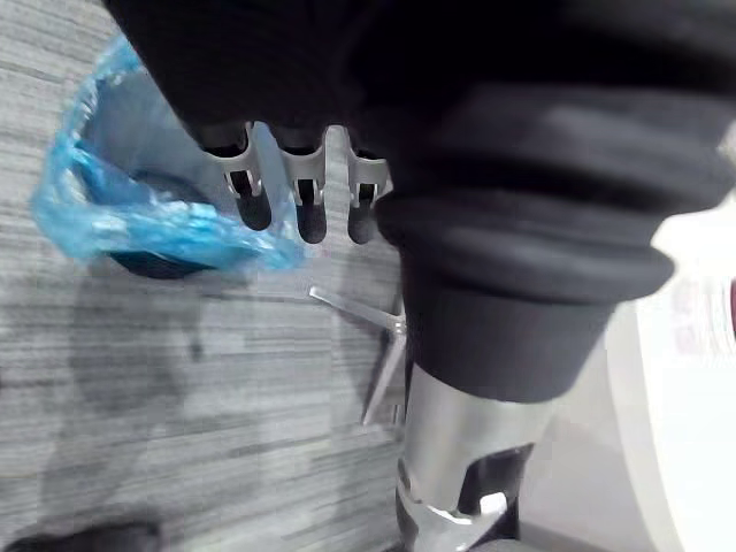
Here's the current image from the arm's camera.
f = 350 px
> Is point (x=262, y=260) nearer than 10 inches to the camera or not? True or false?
False
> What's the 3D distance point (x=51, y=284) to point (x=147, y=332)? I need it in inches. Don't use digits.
Five inches
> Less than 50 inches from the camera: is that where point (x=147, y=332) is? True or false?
True
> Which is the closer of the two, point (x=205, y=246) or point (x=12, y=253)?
Point (x=205, y=246)
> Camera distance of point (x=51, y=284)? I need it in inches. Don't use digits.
Eighteen inches
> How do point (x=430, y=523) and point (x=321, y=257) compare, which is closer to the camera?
Point (x=430, y=523)
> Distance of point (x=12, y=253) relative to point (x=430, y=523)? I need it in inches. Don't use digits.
Twenty-four inches
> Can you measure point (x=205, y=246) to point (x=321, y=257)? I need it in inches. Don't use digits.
Sixteen inches
